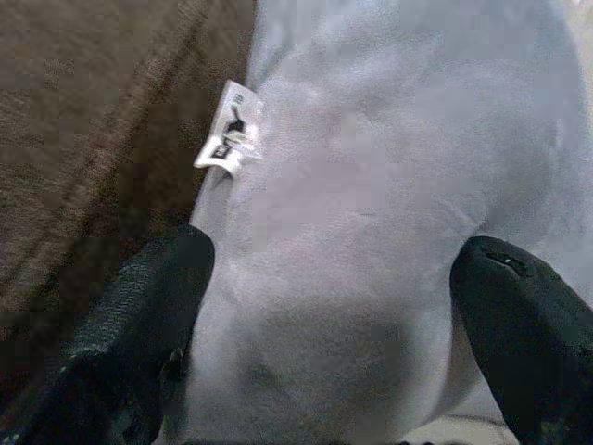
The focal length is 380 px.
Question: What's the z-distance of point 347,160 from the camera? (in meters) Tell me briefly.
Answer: Looking through the camera, point 347,160 is about 0.09 m away.

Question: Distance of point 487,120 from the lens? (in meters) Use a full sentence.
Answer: From where the picture was taken, point 487,120 is about 0.09 m away.

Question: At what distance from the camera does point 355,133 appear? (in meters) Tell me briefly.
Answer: The distance between the lens and point 355,133 is 0.09 m.

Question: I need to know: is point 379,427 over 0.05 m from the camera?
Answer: yep

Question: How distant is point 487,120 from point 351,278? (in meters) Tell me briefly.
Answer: Between point 351,278 and point 487,120, the distance is 0.05 m.

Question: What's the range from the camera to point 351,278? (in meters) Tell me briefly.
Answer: The distance from the camera to point 351,278 is 0.08 m.

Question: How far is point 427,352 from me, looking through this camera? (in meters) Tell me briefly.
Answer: The depth of point 427,352 is 0.09 m.

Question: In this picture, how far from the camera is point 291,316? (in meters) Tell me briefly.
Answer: The image puts point 291,316 at a depth of 0.08 m.

